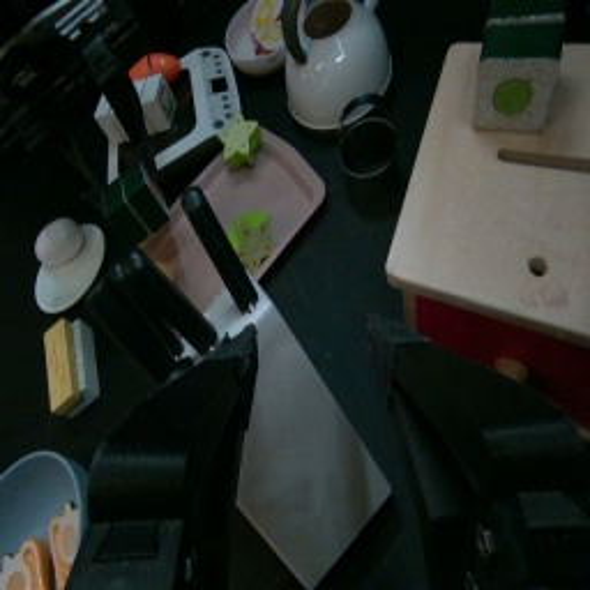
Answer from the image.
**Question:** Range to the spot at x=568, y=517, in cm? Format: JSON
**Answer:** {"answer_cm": 6.8}

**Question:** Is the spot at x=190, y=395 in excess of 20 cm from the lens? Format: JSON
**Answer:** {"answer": false}

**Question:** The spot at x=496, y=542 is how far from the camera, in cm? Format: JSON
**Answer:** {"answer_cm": 6.9}

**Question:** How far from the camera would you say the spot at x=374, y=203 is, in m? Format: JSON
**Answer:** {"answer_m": 0.397}

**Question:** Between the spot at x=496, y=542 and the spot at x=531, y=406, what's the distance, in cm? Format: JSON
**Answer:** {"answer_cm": 2.3}

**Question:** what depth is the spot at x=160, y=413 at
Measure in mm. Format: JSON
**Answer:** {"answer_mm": 85}

